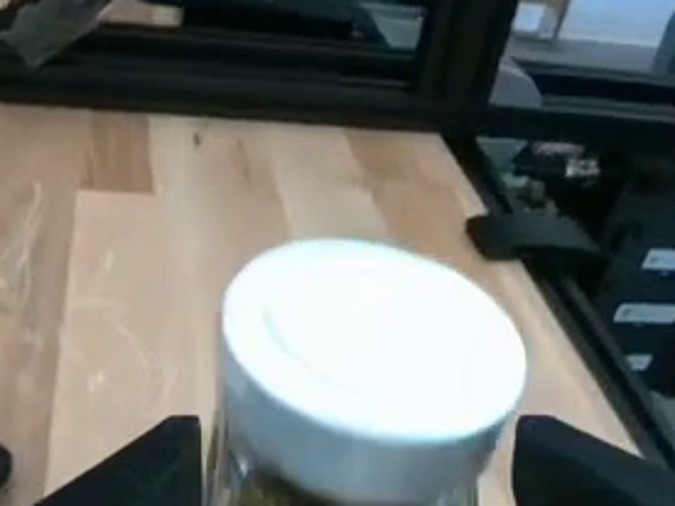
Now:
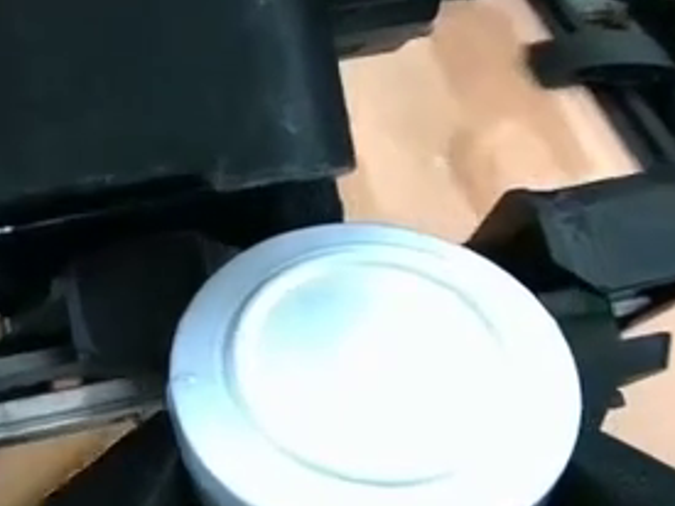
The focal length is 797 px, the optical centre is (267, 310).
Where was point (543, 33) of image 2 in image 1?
[480, 207]
